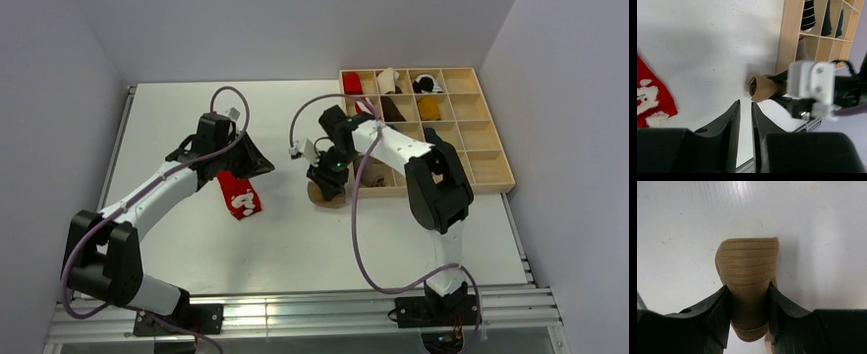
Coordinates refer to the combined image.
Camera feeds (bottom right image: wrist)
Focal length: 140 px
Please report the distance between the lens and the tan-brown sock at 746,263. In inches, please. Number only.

4.0

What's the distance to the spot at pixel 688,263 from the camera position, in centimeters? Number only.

20.5

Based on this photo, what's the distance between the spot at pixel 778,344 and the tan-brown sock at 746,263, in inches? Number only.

2.1

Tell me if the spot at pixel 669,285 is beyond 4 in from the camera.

Yes

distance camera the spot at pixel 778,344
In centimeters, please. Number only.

7.0

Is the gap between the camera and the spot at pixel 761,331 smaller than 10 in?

Yes

